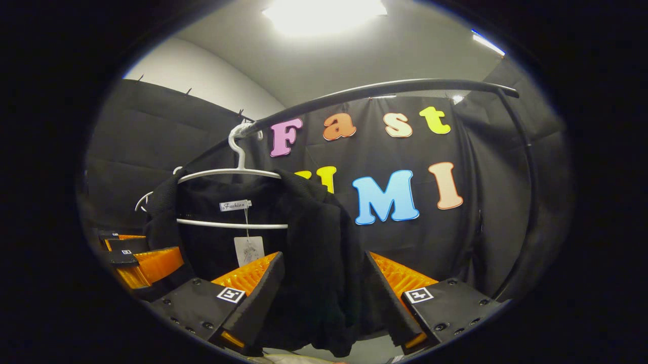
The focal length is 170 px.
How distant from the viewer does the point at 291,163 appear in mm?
1096

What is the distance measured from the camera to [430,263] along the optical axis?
27.42 inches

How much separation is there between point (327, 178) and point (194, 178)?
2.651 feet

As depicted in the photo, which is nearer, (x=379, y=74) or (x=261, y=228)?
(x=261, y=228)

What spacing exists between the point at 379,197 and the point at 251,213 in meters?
0.758

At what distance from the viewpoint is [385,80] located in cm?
186.8

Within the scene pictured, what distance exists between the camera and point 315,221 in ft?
0.823

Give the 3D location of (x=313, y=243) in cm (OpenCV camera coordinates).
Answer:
(-1.9, 10.6, 24.7)

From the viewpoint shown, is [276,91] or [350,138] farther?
[276,91]

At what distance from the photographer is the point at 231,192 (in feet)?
0.822

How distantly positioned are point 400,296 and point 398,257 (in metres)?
0.884

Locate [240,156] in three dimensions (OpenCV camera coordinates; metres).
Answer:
(-0.143, -0.055, 0.243)

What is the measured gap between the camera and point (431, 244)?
72.2cm

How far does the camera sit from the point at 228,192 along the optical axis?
249 millimetres

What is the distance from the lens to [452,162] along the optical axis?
76.0 cm

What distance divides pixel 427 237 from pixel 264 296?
0.936m

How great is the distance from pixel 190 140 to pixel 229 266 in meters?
1.148

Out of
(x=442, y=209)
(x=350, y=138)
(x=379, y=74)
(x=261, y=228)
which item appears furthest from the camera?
(x=379, y=74)

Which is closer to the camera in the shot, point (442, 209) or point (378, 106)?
point (442, 209)

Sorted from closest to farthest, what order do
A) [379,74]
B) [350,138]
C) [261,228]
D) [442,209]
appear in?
[261,228]
[442,209]
[350,138]
[379,74]

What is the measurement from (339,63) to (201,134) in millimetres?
1948

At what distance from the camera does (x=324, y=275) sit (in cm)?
24.8

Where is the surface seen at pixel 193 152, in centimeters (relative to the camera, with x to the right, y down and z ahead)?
(-94.4, -26.6, 85.9)
